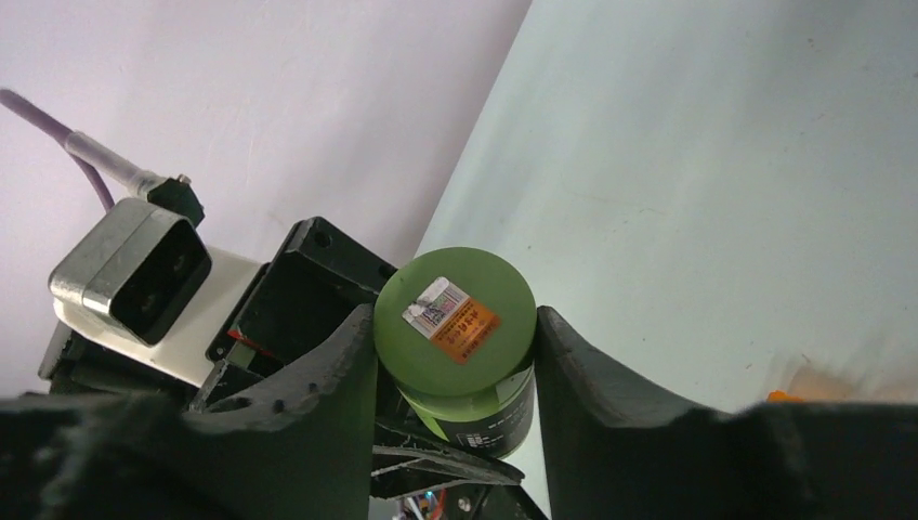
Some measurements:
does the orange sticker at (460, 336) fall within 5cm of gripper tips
Yes
